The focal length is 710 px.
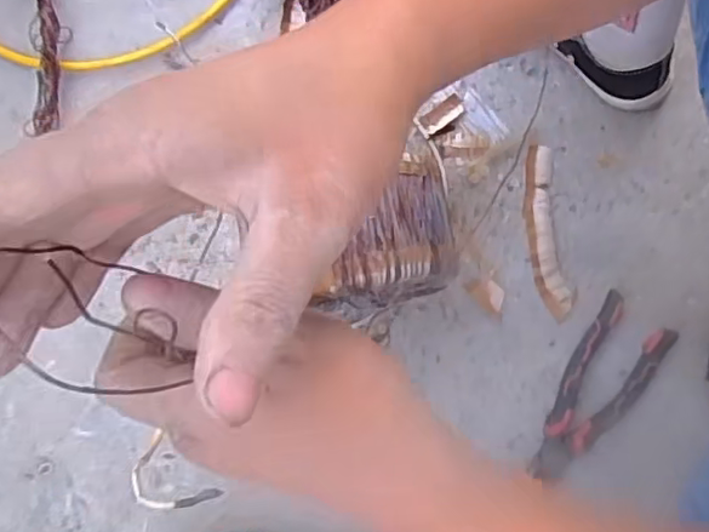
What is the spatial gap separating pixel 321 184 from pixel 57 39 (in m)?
0.598

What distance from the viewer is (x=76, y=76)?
70.2 cm

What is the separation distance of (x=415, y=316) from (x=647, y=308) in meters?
0.205

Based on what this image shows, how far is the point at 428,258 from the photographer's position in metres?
0.504

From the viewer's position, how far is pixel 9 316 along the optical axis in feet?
0.776

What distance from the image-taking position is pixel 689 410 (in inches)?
22.22

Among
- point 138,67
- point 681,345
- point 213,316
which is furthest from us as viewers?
point 138,67

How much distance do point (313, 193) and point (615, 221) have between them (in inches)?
19.48

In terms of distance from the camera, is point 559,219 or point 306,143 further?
point 559,219

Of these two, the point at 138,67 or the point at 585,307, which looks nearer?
the point at 585,307

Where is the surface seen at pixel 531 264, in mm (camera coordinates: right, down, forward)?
(158, -1, 618)

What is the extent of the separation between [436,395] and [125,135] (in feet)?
1.521

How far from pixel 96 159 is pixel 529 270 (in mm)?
481

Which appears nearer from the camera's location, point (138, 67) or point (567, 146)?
point (567, 146)

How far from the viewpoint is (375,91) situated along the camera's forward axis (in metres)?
0.207

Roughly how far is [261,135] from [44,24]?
0.588 m

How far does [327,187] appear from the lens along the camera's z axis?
0.640 feet

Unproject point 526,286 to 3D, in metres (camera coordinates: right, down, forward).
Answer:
(0.154, 0.018, 0.620)

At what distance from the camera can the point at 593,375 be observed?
0.592m

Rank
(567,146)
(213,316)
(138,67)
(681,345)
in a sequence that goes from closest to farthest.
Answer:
(213,316), (681,345), (567,146), (138,67)

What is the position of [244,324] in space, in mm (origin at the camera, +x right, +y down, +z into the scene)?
(-27, 14, 189)

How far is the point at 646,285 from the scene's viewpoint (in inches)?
23.70

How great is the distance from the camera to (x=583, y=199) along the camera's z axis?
628 mm
